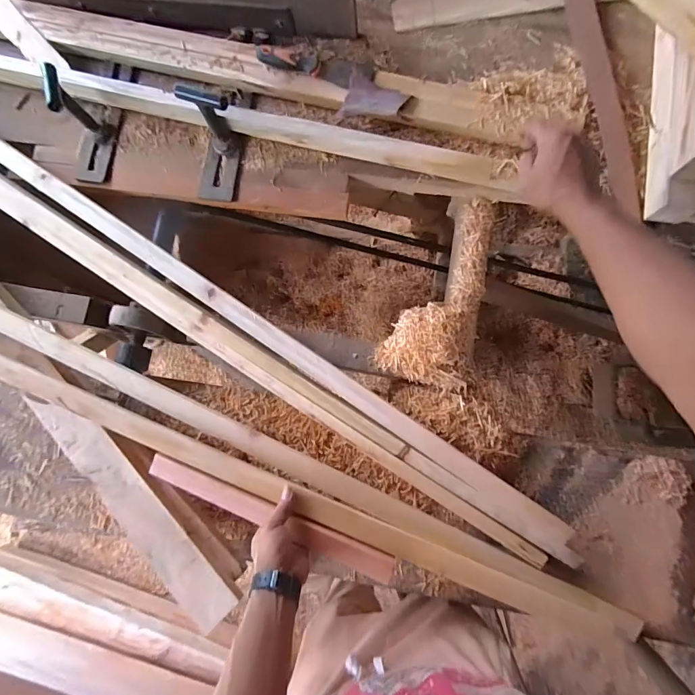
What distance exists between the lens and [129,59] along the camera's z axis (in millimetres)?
713

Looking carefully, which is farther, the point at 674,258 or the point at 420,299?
the point at 420,299

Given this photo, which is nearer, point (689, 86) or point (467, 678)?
point (467, 678)

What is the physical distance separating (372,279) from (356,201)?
0.967 feet

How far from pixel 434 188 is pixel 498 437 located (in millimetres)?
431

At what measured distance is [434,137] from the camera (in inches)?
25.19

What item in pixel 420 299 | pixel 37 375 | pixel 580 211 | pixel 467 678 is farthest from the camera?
pixel 420 299

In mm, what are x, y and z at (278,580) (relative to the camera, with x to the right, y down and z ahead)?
(-87, 296, 492)

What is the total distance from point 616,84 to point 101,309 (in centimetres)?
100.0

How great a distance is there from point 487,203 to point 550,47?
0.960 feet

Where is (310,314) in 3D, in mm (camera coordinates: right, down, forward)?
(-133, -119, 1386)

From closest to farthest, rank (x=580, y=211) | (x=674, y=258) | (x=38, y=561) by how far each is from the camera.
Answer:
(x=674, y=258) < (x=580, y=211) < (x=38, y=561)

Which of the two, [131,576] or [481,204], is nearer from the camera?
[481,204]

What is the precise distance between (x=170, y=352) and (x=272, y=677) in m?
1.246

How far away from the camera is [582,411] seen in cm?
132.6

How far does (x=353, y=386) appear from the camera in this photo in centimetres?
63.2

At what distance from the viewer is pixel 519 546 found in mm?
605

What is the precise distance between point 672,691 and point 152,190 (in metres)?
1.311

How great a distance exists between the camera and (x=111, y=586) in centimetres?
142.4

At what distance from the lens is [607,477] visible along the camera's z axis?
2.140 feet

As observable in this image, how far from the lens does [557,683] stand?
4.303 ft

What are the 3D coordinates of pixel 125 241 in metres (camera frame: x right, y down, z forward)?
(-0.386, -0.185, 0.672)

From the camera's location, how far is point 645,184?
1.957ft
